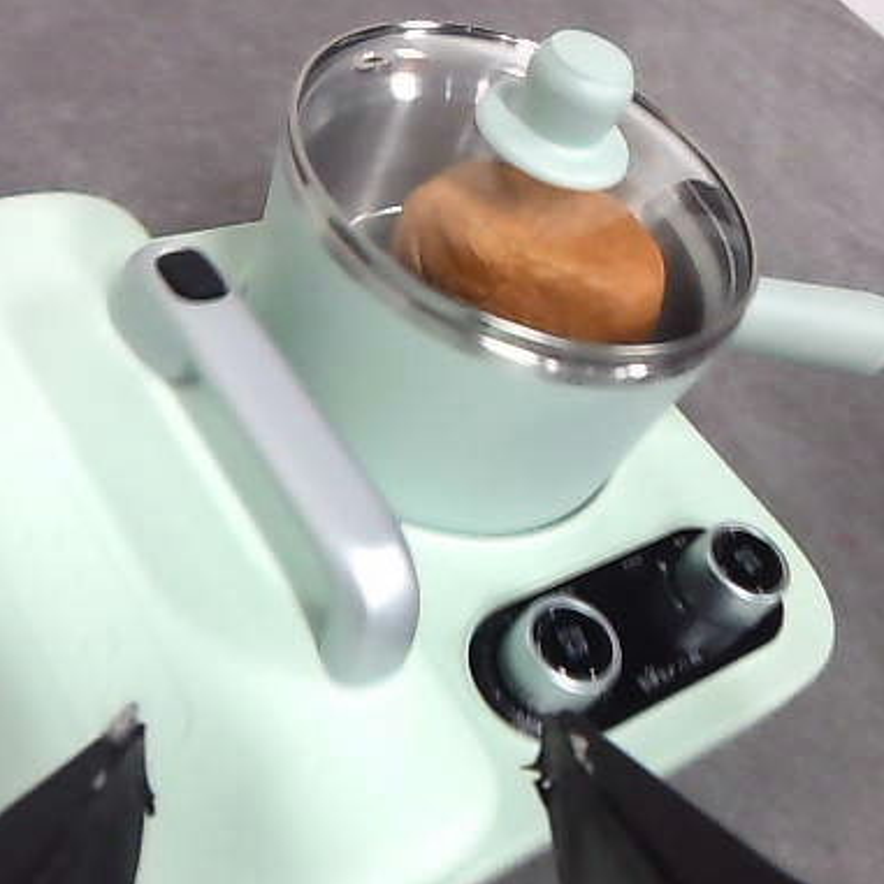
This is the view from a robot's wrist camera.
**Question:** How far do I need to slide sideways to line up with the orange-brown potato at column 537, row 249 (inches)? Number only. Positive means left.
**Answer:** -2.3

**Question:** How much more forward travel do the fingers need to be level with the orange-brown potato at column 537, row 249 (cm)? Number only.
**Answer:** 23.1

